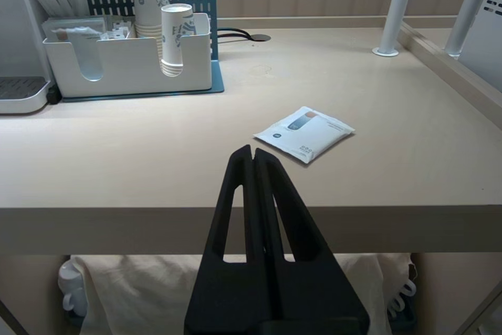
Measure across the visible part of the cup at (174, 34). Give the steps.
Real size ~ 5.5 cm
Edges: (161, 34), (194, 34)
Size in the image = 194 - 161 = 33 px
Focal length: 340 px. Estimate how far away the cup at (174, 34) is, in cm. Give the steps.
Depth = focal length * real size / size in the image = 340 * 5.5 / 33 = 56.7 cm
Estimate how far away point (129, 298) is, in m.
0.731
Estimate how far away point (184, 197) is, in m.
0.416
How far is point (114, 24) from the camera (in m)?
0.594
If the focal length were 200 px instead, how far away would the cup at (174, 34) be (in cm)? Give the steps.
Depth = focal length * real size / size in the image = 200 * 5.5 / 33 = 33.3 cm
